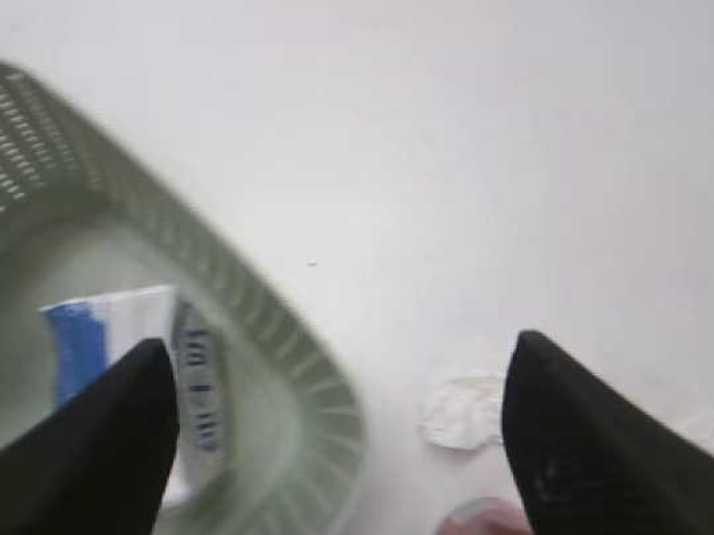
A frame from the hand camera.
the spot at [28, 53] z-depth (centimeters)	38.9
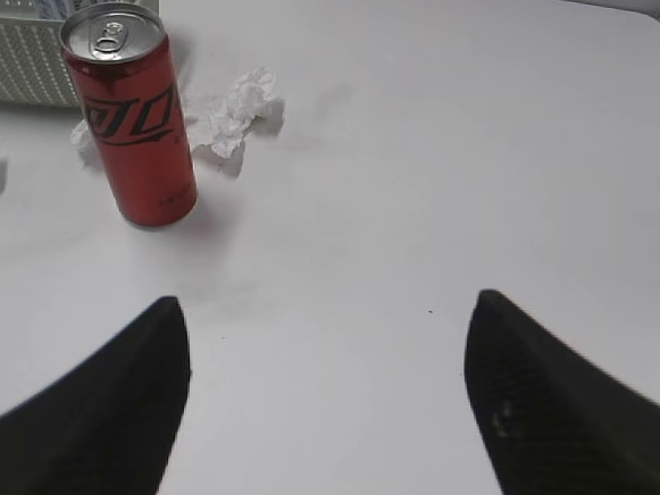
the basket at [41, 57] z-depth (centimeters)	40.3
